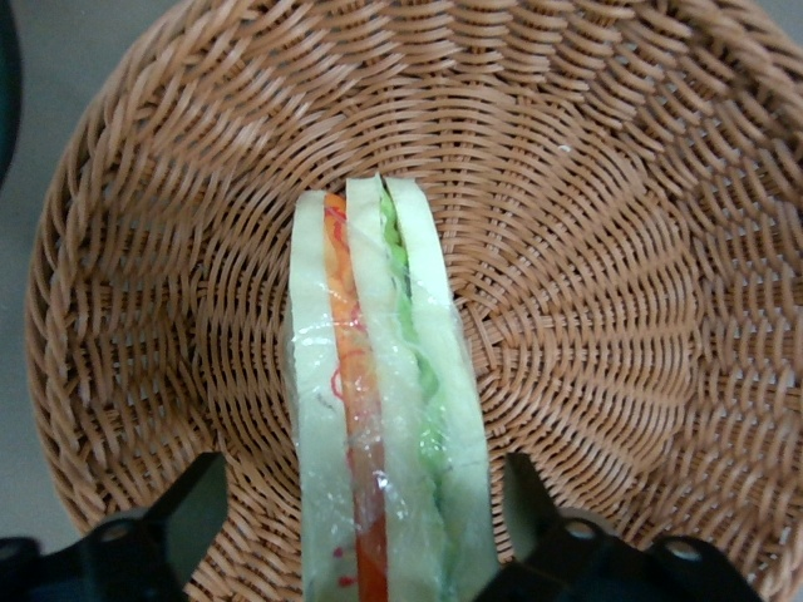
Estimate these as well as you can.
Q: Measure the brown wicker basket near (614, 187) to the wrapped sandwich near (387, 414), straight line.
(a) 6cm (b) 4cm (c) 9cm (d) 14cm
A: d
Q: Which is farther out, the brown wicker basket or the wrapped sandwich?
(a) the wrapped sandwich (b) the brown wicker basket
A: b
